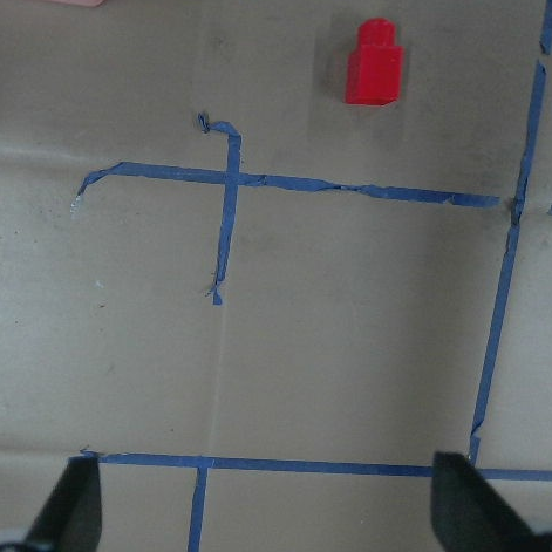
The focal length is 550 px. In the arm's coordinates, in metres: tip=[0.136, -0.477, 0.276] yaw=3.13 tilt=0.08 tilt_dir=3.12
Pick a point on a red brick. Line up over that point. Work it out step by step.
Red brick: at (375, 62)
Where the gripper would land: (209, 303)
Gap right in the image ≈ 0.121 m
Gap up in the image ≈ 0.177 m
Image right, in the arm's axes = (cos(yaw), sin(yaw)) = (cos(3.13), sin(3.13)) = (-1.000, 0.012)
Image up, in the arm's axes = (-sin(yaw), cos(yaw)) = (-0.012, -1.000)
Move = gap right × image right + gap up × image up = 0.121 × (-1.000, 0.012) + 0.177 × (-0.012, -1.000) = (-0.123, -0.176) m
New position = tip + move = (0.136, -0.477) + (-0.123, -0.176) = (0.013, -0.653) m
Distance to move = √((-0.123)² + (-0.176)²) = 0.215 m
Lined up before the move (within 0.02 m)? 0.215 ≥ 0.02, so no
